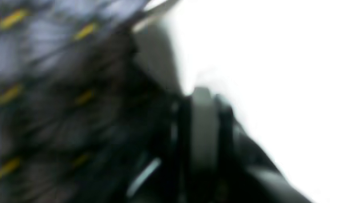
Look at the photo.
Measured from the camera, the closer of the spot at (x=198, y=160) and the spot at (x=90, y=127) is the spot at (x=198, y=160).
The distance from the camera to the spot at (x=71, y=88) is 13.0 centimetres.
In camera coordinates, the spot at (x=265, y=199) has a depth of 7.2 centimetres.
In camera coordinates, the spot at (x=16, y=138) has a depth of 11.7 centimetres.
